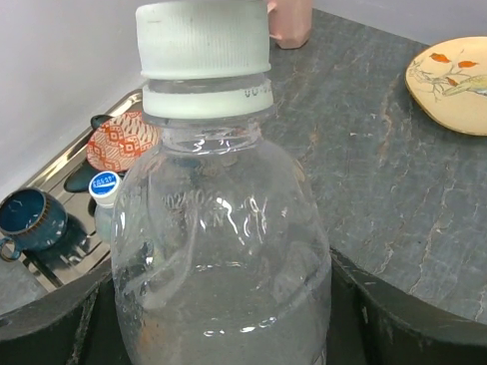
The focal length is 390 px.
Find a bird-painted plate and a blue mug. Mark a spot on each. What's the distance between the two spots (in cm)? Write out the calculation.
Bird-painted plate: at (481, 86), depth ≈ 57.0 cm
Blue mug: at (31, 217), depth ≈ 57.3 cm
Gap across the image ≈ 69.1 cm
Depth gap = 57.3 − 57.0 = 0.3 cm
Distance = √(gap across the image² + depth gap²) = √(69.1² + 0.3²) = 69.1 cm
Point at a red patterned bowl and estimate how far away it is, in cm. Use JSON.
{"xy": [124, 136], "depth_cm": 61.5}
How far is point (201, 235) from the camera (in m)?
0.086
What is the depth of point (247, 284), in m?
0.085
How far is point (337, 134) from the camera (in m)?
0.585
